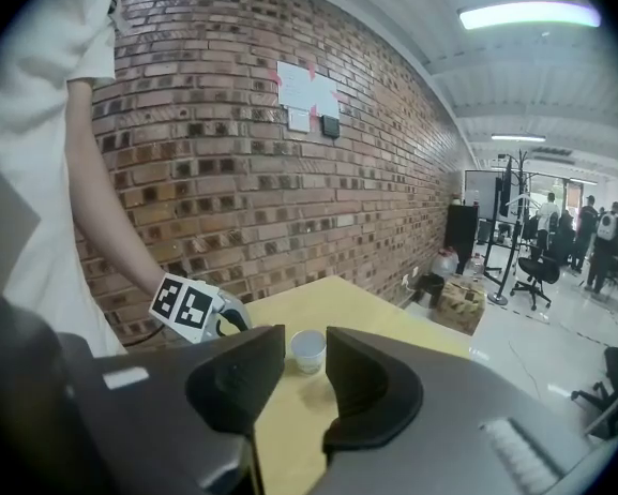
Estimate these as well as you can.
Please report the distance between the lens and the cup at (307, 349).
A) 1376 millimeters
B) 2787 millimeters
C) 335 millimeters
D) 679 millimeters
C
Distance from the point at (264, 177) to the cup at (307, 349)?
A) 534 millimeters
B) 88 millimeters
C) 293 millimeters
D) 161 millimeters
A
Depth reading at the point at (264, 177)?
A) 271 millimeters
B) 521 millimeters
B
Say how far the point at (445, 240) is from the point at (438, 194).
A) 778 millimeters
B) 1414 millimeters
A
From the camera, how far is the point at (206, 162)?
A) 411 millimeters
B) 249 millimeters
A
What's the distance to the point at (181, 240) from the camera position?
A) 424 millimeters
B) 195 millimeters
A
